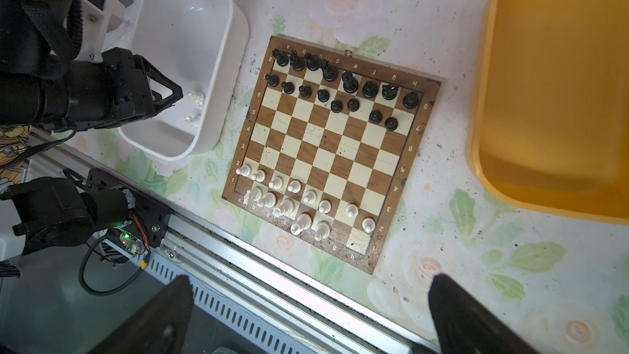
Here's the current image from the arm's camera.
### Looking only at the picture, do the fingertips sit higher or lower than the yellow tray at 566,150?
Lower.

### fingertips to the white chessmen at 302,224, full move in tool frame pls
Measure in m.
0.009 to the left, 0.144 down, 0.187 forward

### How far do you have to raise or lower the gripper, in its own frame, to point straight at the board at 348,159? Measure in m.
0.069 down

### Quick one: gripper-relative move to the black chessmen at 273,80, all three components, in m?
0.050 to the left, 0.013 up, 0.286 forward

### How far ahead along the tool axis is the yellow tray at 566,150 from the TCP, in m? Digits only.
0.174

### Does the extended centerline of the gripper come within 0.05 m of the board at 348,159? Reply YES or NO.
NO.

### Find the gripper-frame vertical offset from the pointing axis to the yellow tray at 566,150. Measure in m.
0.034 down

